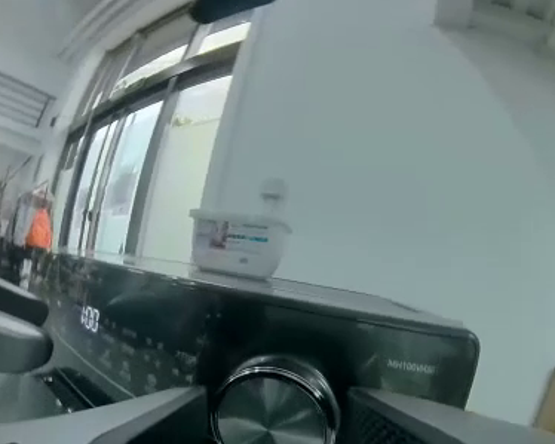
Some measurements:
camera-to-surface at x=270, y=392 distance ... 79 millimeters
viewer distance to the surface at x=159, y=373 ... 113 millimeters
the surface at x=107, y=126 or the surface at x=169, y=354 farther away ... The surface at x=107, y=126
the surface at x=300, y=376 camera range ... 81 millimeters
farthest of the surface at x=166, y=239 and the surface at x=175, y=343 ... The surface at x=166, y=239
